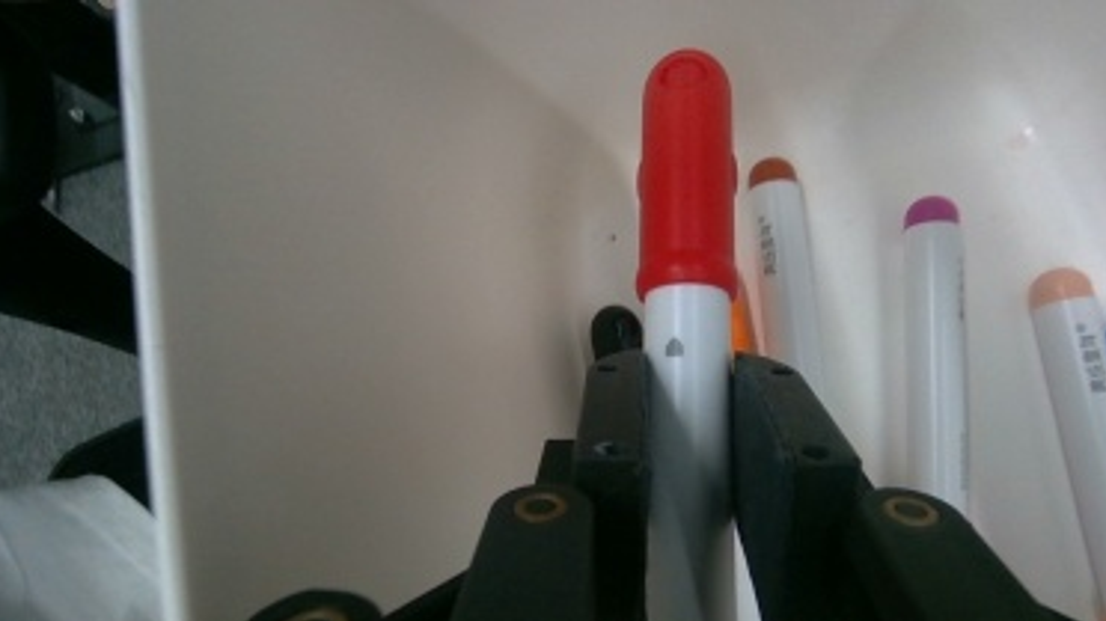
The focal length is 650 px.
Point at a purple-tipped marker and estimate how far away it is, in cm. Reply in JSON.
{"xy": [935, 343], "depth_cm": 17.0}
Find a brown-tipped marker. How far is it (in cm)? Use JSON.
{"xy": [783, 268], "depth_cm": 19.2}
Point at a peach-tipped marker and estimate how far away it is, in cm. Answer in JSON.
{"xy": [1086, 402], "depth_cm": 16.1}
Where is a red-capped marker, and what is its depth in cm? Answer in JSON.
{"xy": [685, 298], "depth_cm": 10.3}
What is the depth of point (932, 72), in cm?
18.1
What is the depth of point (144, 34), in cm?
7.0
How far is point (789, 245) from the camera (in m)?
0.193
